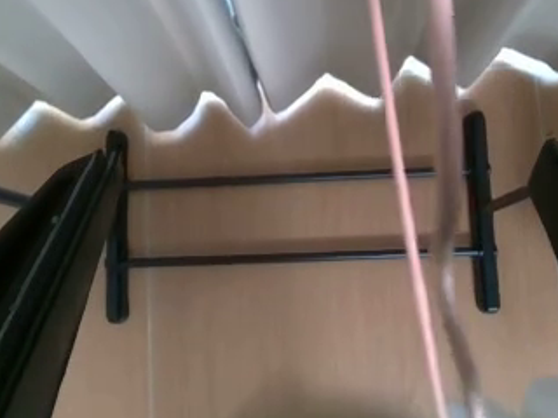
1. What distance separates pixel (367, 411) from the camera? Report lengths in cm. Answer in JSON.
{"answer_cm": 112.7}
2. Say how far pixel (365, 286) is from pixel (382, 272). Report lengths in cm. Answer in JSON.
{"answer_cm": 4.6}
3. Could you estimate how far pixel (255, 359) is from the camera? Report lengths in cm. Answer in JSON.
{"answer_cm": 115.9}
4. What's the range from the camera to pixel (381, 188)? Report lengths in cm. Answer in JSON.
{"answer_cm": 119.3}
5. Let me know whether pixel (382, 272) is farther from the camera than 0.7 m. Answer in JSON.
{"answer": true}
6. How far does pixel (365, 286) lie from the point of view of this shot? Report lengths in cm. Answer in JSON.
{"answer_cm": 116.6}
